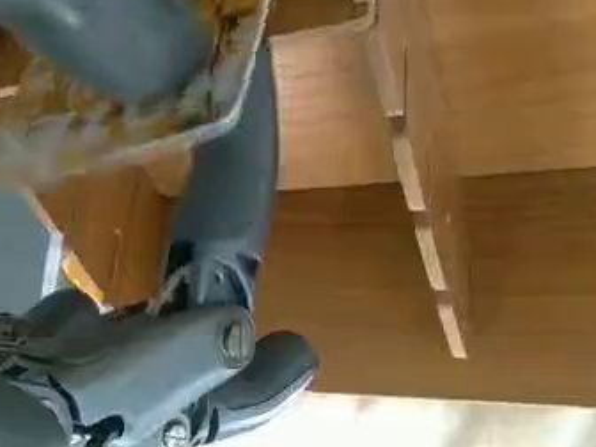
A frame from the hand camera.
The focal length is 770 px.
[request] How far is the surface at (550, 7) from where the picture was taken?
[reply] 18.0cm
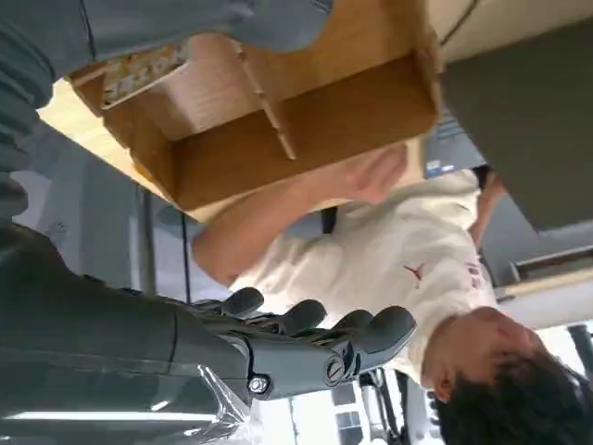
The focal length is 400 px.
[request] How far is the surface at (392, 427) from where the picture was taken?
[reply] 177.2cm
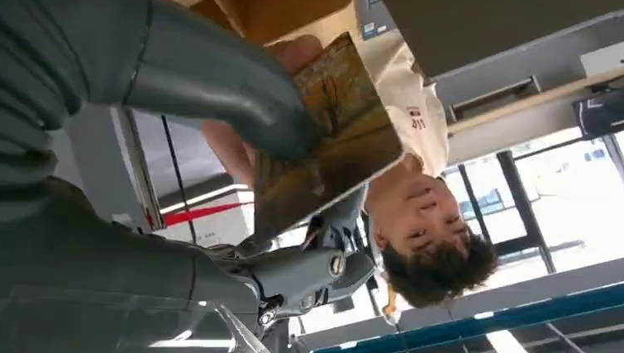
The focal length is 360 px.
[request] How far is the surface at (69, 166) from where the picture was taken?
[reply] 105.4cm
